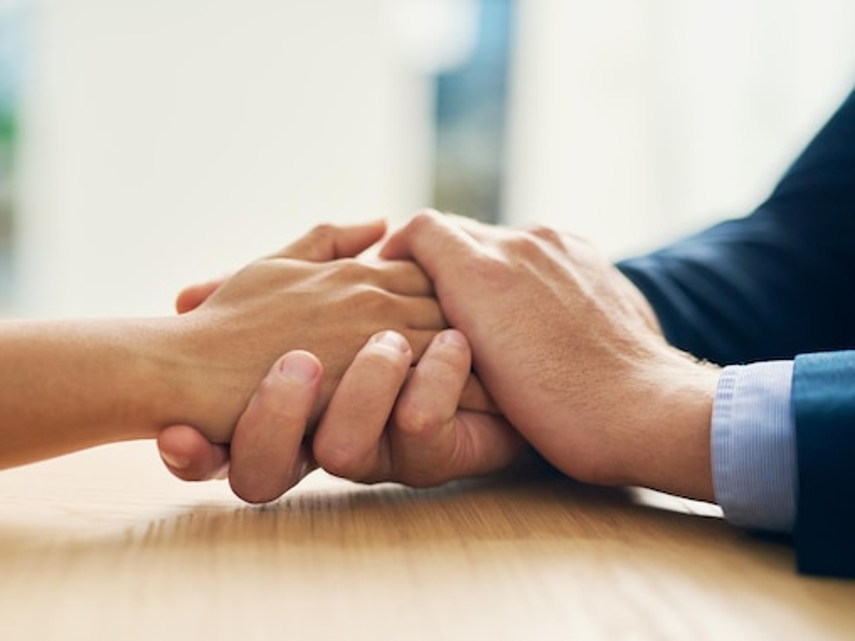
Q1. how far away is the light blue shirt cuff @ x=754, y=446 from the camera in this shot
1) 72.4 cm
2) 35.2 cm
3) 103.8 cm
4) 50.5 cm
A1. 1

